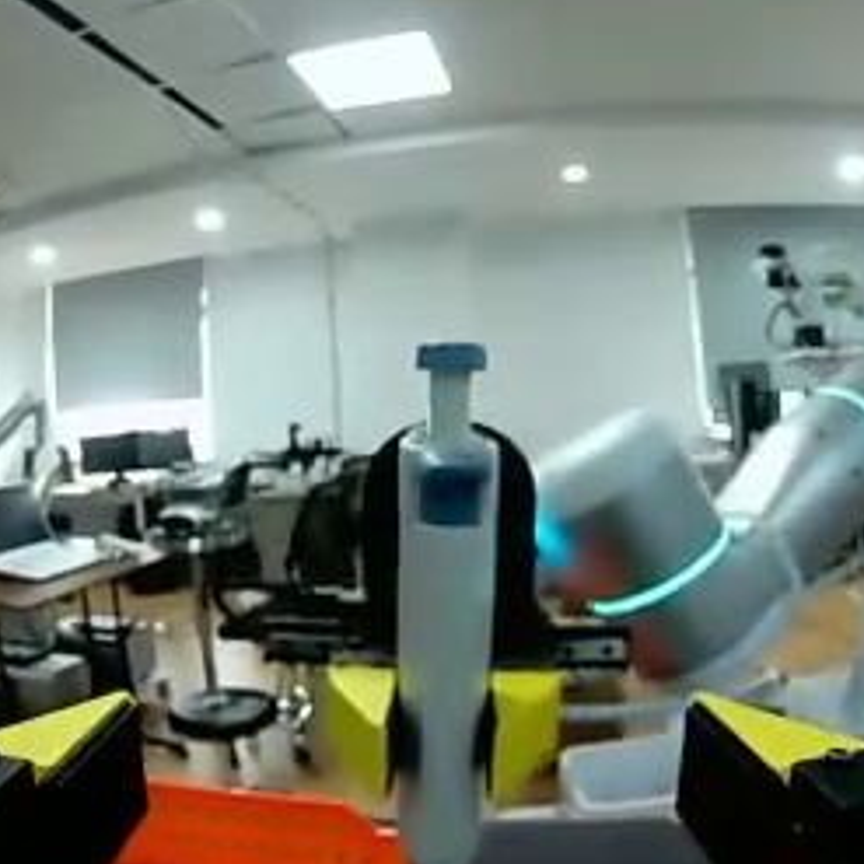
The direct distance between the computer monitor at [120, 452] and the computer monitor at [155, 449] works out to 0.323 m.
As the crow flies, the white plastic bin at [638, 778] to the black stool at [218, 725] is 1.085 m.
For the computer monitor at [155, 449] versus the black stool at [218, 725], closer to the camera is the black stool.
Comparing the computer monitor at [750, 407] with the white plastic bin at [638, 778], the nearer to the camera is the white plastic bin.
